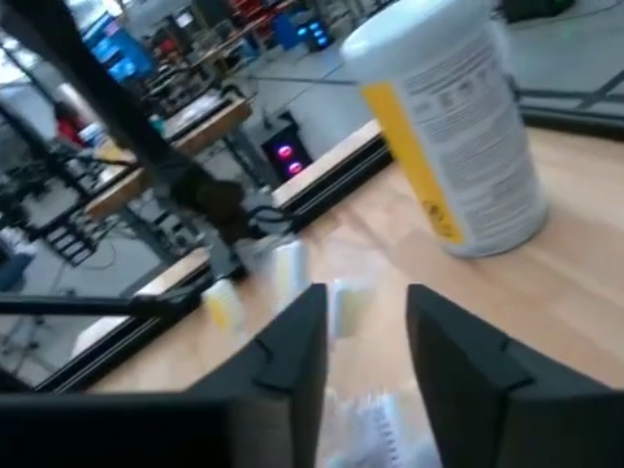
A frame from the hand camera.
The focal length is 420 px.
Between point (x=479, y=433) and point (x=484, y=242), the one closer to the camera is point (x=479, y=433).
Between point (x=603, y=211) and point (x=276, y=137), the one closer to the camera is point (x=603, y=211).
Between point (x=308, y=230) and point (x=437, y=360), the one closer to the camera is point (x=437, y=360).
